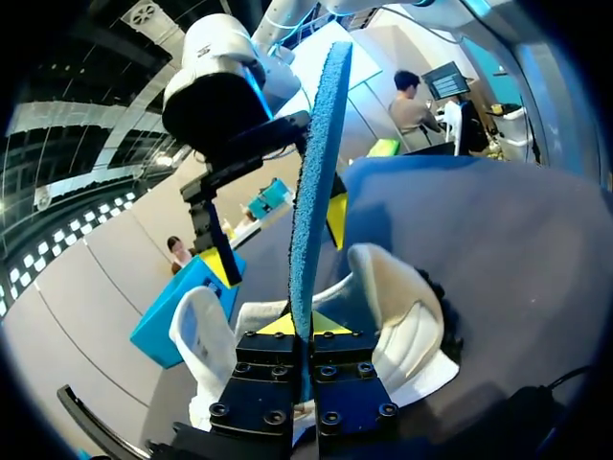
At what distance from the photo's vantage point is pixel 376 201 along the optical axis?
431 millimetres

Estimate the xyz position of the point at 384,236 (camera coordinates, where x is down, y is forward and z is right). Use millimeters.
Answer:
(2, 314, 130)

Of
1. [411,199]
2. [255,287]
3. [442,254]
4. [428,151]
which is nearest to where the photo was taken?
[442,254]

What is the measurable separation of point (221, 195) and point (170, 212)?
0.721 meters

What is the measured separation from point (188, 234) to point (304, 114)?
256.1 cm

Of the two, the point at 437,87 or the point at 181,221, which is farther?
the point at 181,221

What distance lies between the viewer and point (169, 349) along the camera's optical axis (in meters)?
0.356

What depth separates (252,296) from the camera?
0.445 m

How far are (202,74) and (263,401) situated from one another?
157mm

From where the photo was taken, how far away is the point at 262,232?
932 millimetres

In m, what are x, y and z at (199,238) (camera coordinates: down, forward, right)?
(0.003, 0.151, -0.086)

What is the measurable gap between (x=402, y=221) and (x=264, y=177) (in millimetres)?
2162

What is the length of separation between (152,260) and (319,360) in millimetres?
2448

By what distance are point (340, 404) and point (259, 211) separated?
5.512 feet

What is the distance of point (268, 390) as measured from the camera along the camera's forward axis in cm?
5.4

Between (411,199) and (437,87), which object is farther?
(437,87)

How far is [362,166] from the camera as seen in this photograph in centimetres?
77.3

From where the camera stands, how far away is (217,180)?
0.163 m

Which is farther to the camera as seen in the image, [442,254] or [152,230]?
[152,230]

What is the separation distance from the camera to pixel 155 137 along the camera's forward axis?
4119 mm

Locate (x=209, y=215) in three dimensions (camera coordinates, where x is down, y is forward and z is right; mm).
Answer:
(-16, 156, -80)

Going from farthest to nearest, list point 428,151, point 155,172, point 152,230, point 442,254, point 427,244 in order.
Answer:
point 155,172 → point 152,230 → point 428,151 → point 427,244 → point 442,254

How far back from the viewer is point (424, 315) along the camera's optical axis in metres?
0.090
